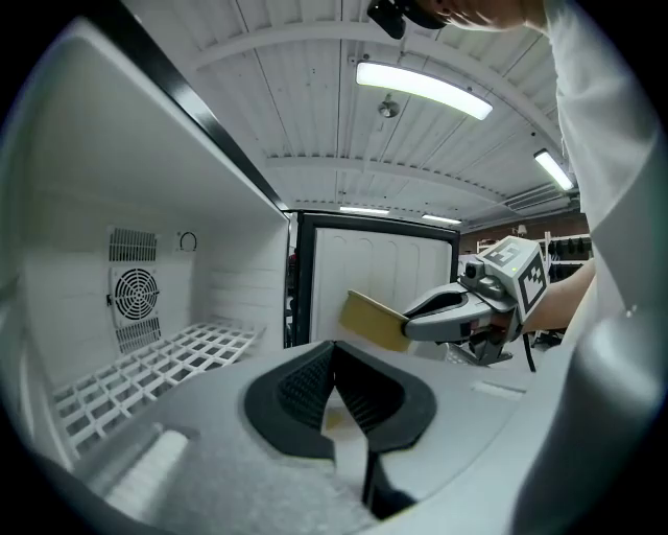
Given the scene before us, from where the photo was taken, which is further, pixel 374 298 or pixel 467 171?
pixel 467 171

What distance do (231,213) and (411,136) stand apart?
8.502ft

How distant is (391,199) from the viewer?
3.779 m

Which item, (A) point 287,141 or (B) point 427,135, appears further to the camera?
(A) point 287,141

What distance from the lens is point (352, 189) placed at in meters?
3.541

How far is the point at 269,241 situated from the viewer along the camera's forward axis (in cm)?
32.4

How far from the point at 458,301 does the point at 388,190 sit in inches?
151.77

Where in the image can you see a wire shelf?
[156,366]

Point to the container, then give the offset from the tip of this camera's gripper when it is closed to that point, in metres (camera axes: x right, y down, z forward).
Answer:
(373, 319), offset (0.039, 0.012, 0.070)

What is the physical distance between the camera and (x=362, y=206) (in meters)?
4.113

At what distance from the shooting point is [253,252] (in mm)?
322

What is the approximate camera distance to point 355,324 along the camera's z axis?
0.186 metres

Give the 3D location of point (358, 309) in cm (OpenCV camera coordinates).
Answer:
(3.0, 5.5, 18.5)

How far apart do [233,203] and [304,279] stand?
192 millimetres

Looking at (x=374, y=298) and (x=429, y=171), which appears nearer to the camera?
(x=374, y=298)

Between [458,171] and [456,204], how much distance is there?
151.4cm

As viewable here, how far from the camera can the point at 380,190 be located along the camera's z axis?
3.445m

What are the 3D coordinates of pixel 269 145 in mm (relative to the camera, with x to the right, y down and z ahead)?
(-1052, -1954, 2126)

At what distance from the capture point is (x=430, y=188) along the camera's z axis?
300.6 centimetres
